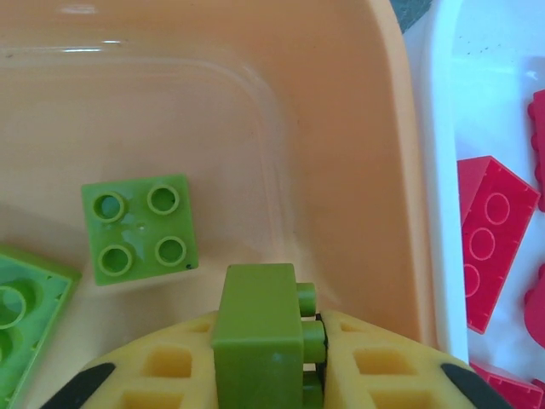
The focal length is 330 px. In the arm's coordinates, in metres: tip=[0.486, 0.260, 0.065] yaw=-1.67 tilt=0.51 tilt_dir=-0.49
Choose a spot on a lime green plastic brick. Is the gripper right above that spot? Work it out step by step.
Lime green plastic brick: pixel (256, 316)
Going straight down, the gripper lands at: (277, 326)
Error right in the image ≈ -0.008 m
Error up in the image ≈ 0.009 m
Image right, in the arm's axes = (cos(yaw), sin(yaw)) = (cos(-1.67), sin(-1.67)) = (-0.099, -0.995)
Image up, in the arm's axes = (-sin(yaw), cos(yaw)) = (0.995, -0.099)
Move = error right * image right + error up * image up = -0.008 * (-0.099, -0.995) + 0.009 * (0.995, -0.099) = (0.010, 0.007) m
Target = tip + move = (0.486, 0.260) + (0.010, 0.007) = (0.496, 0.267) m
Length of the move = sqrt(0.010^2 + 0.007^2) = 0.012 m
Lined up (within 0.02 m)? 0.012 < 0.02, so yes
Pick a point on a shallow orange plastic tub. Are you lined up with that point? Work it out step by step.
Shallow orange plastic tub: pixel (256, 112)
Going straight down, the gripper lands at: (277, 326)
Error right in the image ≈ 0.000 m
Error up in the image ≈ 0.070 m
Image right, in the arm's axes = (cos(yaw), sin(yaw)) = (cos(-1.67), sin(-1.67)) = (-0.099, -0.995)
Image up, in the arm's axes = (-sin(yaw), cos(yaw)) = (0.995, -0.099)
Move = error right * image right + error up * image up = 0.000 * (-0.099, -0.995) + 0.070 * (0.995, -0.099) = (0.070, -0.007) m
Target = tip + move = (0.486, 0.260) + (0.070, -0.007) = (0.556, 0.253) m
Length of the move = sqrt(0.070^2 + (-0.007)^2) = 0.070 m
Lined up (within 0.02 m)? 0.070 >= 0.02, so no
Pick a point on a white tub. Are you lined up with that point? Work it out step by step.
White tub: pixel (438, 170)
Going straight down, the gripper lands at: (277, 326)
Error right in the image ≈ 0.032 m
Error up in the image ≈ 0.042 m
Image right, in the arm's axes = (cos(yaw), sin(yaw)) = (cos(-1.67), sin(-1.67)) = (-0.099, -0.995)
Image up, in the arm's axes = (-sin(yaw), cos(yaw)) = (0.995, -0.099)
Move = error right * image right + error up * image up = 0.032 * (-0.099, -0.995) + 0.042 * (0.995, -0.099) = (0.039, -0.036) m
Target = tip + move = (0.486, 0.260) + (0.039, -0.036) = (0.525, 0.224) m
Length of the move = sqrt(0.039^2 + (-0.036)^2) = 0.053 m
Lined up (within 0.02 m)? 0.053 >= 0.02, so no
